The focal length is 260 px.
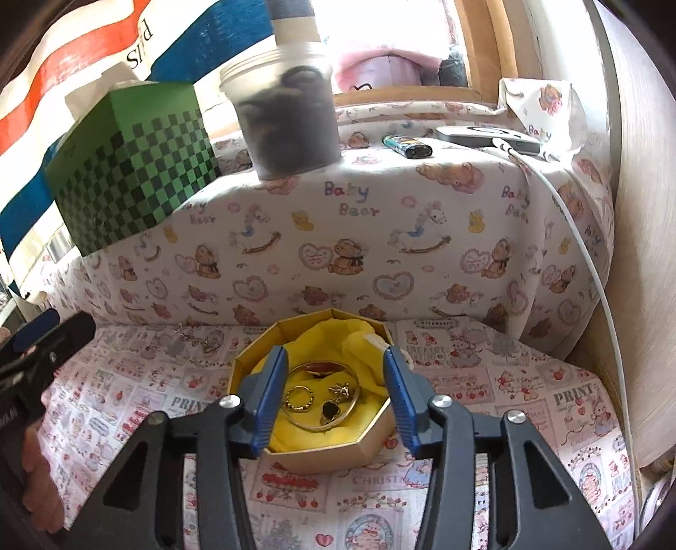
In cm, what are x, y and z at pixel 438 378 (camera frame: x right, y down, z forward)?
(8.1, 7.3, 18.4)

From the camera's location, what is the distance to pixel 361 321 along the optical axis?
0.189 metres

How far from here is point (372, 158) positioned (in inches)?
7.13

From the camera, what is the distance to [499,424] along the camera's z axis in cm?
6.6

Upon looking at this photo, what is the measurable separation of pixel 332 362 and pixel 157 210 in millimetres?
196

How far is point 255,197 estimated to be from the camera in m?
0.182

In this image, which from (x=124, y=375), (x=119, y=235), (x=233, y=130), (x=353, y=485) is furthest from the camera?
(x=233, y=130)

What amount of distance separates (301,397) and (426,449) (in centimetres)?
12.9

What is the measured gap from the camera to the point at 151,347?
0.867 ft

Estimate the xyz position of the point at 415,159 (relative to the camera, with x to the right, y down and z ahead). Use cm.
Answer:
(5.6, -8.9, 16.3)

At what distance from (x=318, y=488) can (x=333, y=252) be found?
17.6cm

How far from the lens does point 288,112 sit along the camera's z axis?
15.8 centimetres

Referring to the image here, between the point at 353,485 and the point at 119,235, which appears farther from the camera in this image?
the point at 119,235

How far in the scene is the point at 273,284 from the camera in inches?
9.19

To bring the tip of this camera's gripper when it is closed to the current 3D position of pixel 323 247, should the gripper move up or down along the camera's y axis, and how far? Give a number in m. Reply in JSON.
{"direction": "up", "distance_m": 0.067}

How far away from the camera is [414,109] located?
0.716ft

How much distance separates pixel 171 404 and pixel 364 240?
237 mm

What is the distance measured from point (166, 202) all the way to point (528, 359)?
1.187 feet

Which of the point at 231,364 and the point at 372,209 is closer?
the point at 372,209

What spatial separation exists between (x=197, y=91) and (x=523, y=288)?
395mm

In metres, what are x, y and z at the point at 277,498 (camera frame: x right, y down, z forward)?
(-0.039, 0.140, 0.125)

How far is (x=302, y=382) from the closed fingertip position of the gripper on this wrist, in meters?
0.074

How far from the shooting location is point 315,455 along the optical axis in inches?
4.65

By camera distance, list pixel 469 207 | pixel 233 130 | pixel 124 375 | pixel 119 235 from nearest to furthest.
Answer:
pixel 469 207
pixel 119 235
pixel 124 375
pixel 233 130

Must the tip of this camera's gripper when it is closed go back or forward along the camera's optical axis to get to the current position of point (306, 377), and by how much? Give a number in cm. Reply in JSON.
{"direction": "forward", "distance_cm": 6.6}

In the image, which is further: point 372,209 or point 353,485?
point 372,209

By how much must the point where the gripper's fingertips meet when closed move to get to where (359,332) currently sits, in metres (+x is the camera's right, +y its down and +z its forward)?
(0.014, -0.006, 0.036)
